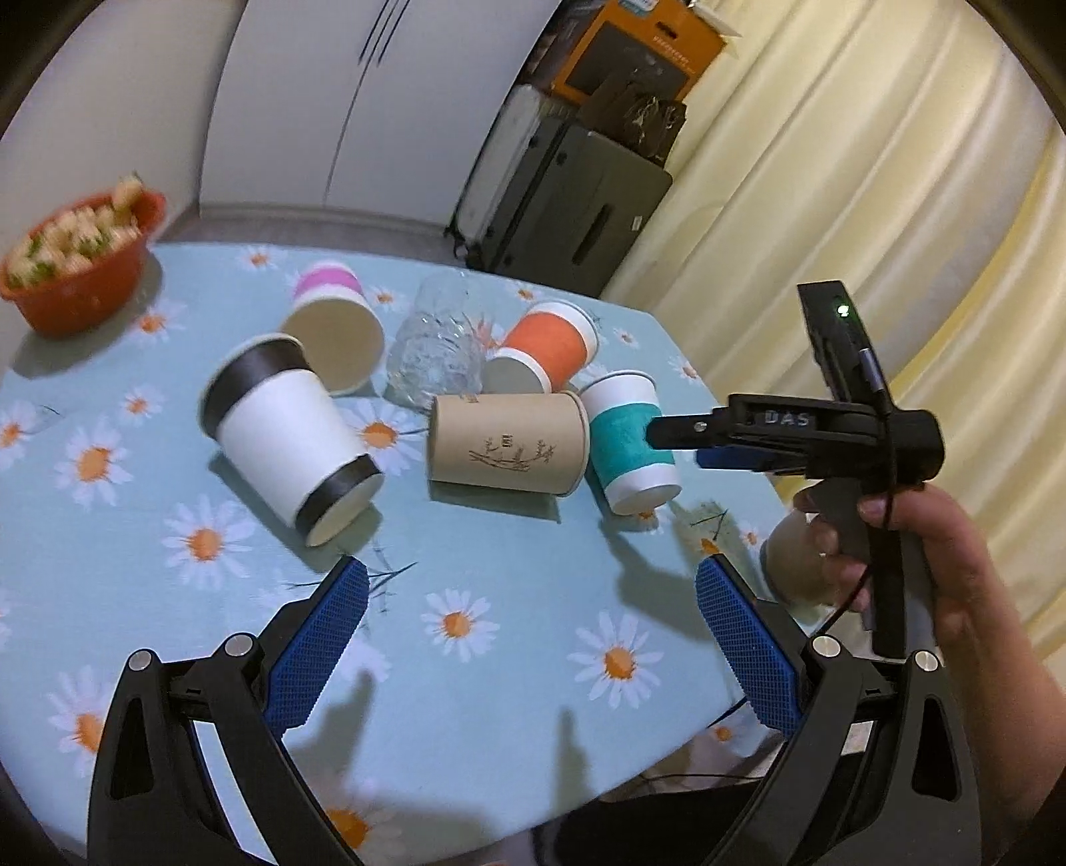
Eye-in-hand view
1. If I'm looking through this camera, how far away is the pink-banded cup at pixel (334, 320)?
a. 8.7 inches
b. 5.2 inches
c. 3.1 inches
a
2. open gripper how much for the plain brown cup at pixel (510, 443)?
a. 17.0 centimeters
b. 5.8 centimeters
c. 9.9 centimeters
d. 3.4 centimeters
b
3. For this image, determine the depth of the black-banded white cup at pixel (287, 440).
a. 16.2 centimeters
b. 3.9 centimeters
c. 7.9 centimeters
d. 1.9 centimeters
a
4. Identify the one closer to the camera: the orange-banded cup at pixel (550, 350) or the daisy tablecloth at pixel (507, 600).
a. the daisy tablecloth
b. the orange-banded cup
a
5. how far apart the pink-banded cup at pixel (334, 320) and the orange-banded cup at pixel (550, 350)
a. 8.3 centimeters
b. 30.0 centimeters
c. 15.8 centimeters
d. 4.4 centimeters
c
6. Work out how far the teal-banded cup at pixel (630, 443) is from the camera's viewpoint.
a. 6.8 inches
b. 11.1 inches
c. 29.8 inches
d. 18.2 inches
b
